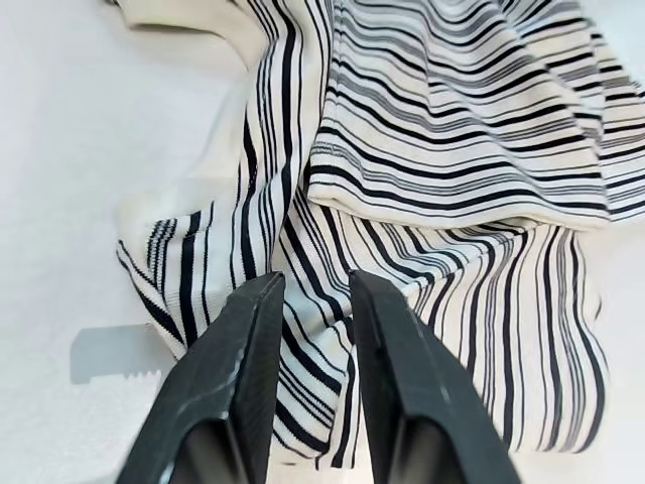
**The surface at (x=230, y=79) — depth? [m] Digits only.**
0.142

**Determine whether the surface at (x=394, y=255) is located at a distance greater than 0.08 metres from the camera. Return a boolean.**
True

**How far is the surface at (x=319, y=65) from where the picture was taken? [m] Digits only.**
0.140

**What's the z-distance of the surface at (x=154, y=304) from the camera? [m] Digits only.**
0.106

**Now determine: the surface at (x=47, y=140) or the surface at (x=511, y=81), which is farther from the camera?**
surface at (x=511, y=81)

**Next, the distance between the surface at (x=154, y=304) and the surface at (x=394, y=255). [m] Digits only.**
0.101

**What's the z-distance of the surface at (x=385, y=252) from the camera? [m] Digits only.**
0.142

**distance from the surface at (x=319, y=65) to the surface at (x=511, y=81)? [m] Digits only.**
0.124

